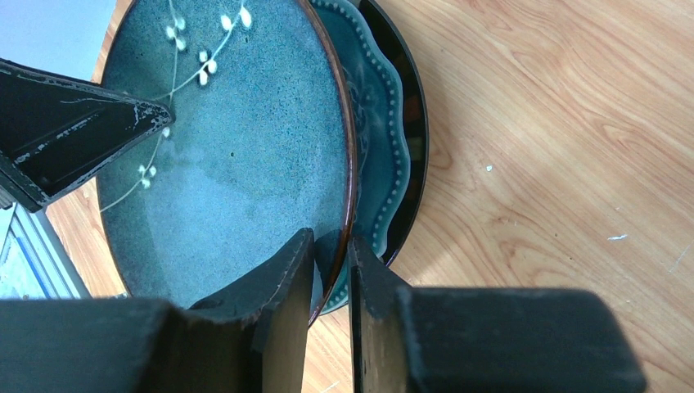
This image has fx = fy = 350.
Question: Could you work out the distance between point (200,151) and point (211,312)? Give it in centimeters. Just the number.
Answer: 15.2

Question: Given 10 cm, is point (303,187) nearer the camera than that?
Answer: no

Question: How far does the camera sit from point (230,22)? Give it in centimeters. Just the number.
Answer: 17.4

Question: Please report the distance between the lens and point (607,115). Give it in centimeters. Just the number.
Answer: 15.8

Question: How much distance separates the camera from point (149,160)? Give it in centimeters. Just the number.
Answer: 22.5

